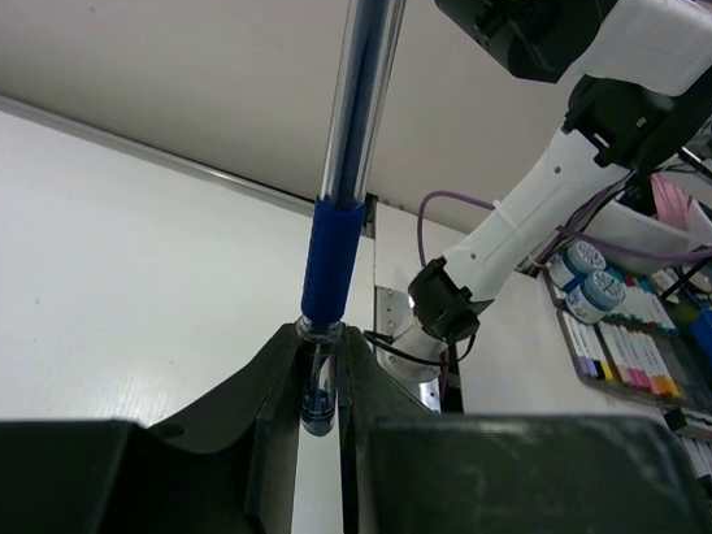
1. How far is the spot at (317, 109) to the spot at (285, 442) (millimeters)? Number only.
741
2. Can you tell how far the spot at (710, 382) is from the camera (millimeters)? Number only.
915
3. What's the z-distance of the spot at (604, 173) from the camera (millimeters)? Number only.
454
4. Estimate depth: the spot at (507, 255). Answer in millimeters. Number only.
526
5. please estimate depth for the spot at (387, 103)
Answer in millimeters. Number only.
777
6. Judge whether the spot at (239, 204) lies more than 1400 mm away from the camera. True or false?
false
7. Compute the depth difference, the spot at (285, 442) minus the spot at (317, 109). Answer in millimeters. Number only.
-685
